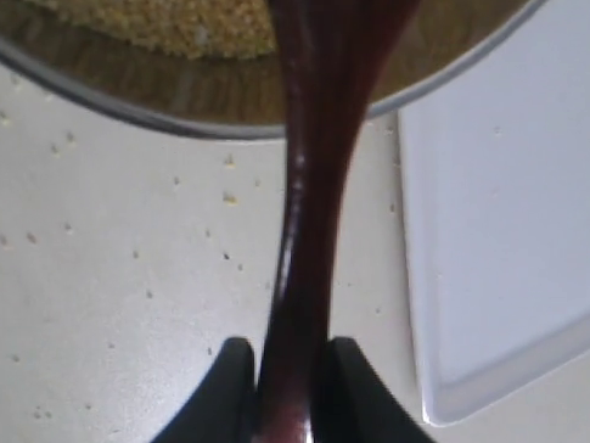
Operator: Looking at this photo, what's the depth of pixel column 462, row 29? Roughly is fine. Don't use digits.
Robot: Twelve centimetres
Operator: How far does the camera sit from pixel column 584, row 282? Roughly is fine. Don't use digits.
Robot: Thirty-three centimetres
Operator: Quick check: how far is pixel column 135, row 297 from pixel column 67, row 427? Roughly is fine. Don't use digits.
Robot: Seven centimetres
